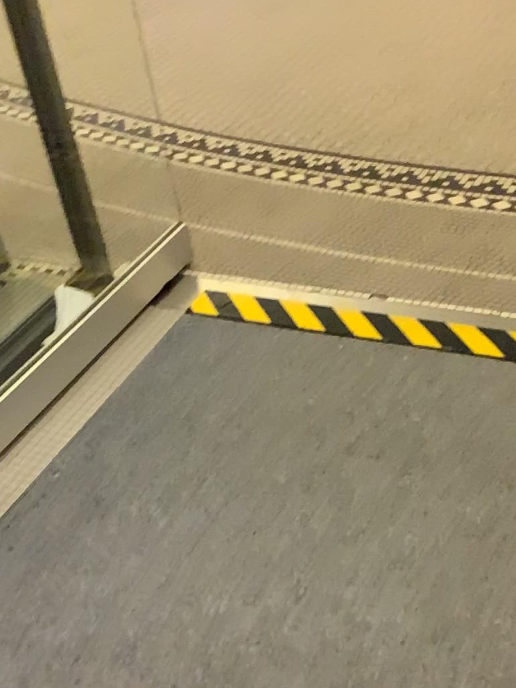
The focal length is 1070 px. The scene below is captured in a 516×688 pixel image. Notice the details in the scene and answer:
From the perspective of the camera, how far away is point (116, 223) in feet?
10.0

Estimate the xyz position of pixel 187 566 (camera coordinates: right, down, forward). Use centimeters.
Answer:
(-13, 40, 192)

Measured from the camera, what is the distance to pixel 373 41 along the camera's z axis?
4011mm

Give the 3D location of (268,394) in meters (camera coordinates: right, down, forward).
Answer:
(0.02, 0.11, 2.31)

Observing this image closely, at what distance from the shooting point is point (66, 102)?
3971 mm

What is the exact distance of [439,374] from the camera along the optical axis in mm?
2288

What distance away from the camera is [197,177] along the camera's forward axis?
3244 millimetres

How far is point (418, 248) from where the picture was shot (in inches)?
107

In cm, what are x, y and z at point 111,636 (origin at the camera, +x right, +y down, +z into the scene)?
(-25, 50, 181)

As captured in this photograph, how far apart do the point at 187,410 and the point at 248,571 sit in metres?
0.51

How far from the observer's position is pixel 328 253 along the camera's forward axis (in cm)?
277

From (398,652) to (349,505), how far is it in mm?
361

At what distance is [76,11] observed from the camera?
4.84 metres

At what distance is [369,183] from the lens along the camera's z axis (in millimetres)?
3061
